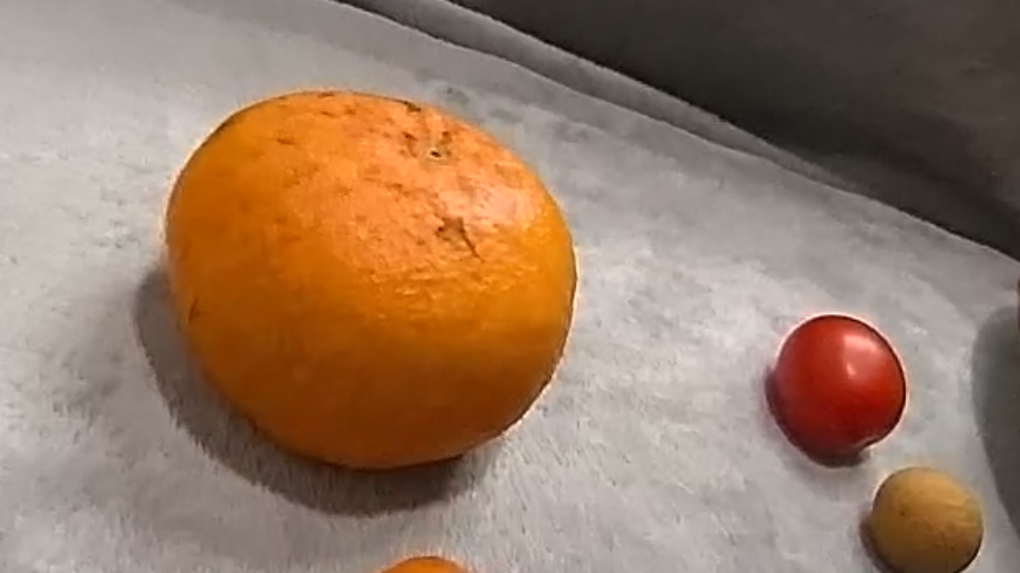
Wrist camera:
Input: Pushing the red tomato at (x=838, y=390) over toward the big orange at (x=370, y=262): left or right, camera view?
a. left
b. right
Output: a
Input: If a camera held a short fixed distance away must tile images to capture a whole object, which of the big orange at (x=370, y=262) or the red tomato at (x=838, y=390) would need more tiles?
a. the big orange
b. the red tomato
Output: a
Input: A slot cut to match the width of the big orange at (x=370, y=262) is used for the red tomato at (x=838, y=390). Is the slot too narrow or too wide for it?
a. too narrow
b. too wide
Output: b
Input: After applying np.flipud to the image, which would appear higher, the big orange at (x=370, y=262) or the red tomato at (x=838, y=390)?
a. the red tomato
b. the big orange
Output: a
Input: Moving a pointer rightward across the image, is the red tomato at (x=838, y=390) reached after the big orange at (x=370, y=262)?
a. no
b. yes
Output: b
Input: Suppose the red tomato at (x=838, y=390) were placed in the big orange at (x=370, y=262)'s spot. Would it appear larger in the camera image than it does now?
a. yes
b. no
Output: a
